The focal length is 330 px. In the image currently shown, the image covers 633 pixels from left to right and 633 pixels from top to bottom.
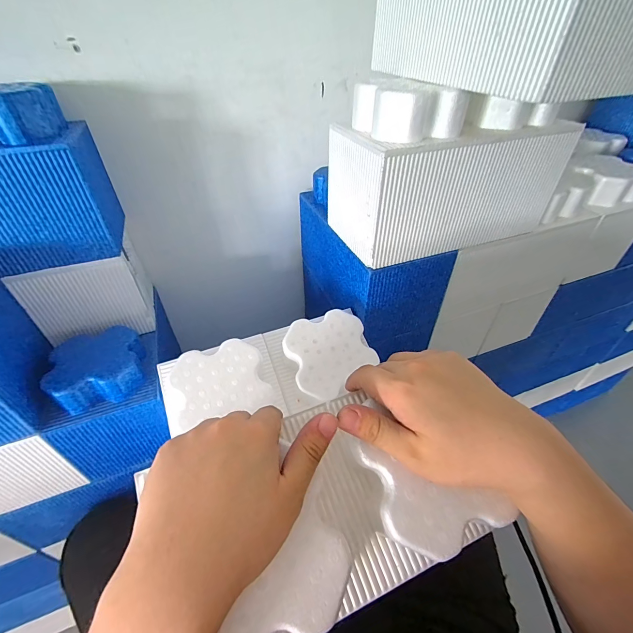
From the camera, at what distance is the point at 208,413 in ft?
1.26

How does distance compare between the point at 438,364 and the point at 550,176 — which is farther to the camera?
the point at 550,176

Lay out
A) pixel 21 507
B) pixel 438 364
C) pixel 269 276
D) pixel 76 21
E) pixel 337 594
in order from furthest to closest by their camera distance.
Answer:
pixel 269 276
pixel 21 507
pixel 76 21
pixel 438 364
pixel 337 594

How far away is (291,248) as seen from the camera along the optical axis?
2.416ft

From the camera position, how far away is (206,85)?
0.51 metres

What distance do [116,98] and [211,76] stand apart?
0.14 meters

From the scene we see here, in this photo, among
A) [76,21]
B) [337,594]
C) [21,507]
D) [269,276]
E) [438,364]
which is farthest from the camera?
[269,276]

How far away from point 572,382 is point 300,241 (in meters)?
1.13

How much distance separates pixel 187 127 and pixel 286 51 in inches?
7.90

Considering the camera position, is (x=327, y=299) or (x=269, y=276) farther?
(x=269, y=276)

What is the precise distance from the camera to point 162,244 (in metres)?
0.65

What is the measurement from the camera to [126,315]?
539 millimetres

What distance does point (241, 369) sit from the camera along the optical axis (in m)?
0.41

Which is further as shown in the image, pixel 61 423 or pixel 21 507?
pixel 21 507

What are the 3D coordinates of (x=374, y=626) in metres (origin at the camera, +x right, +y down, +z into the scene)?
(0.065, 0.347, 0.364)

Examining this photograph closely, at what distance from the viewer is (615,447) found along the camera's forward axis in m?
1.37

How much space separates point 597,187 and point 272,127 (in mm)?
582

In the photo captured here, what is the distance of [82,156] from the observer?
0.42m

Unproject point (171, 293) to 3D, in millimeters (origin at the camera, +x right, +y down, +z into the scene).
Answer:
(-317, -50, 710)

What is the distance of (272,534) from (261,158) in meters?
0.61

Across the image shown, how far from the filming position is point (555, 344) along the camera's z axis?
914 mm

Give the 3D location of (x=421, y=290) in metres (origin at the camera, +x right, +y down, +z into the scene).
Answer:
(0.166, -0.042, 0.513)

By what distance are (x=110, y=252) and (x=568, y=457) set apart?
564 mm
